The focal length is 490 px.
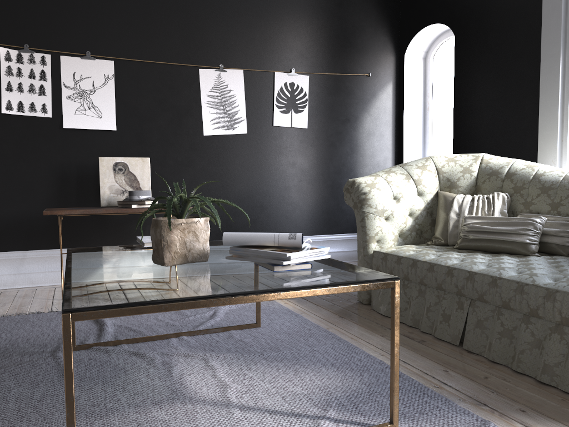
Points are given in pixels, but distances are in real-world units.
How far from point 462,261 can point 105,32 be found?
374 centimetres

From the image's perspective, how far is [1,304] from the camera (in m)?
3.78

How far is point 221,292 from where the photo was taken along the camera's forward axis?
1510 mm

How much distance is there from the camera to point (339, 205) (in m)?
5.66

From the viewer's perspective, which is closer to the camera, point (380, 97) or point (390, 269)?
point (390, 269)

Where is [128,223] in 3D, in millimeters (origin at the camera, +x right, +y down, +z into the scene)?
(-1505, -1, 4756)

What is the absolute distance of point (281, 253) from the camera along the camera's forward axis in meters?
1.81

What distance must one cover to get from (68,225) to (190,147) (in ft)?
4.48

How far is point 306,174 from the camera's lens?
17.9ft

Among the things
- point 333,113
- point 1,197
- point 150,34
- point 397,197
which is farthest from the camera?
point 333,113

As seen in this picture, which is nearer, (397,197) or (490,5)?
(397,197)

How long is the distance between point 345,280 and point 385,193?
212 centimetres

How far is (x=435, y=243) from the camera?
3550 millimetres

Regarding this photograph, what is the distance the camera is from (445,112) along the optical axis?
5654 mm

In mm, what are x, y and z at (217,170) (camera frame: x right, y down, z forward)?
(-689, -538, 5066)

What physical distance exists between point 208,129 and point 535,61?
3041 millimetres

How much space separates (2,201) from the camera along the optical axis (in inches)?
170

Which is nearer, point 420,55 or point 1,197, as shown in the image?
point 1,197

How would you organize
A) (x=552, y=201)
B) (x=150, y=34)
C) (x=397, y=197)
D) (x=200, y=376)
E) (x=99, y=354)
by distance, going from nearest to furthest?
(x=200, y=376) → (x=99, y=354) → (x=552, y=201) → (x=397, y=197) → (x=150, y=34)

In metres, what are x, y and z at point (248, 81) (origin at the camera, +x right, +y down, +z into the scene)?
(-0.37, -1.48, 5.13)

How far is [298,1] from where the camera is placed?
5.29 meters

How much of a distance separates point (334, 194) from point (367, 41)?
1790 mm

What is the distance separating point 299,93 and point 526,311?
3.66 meters
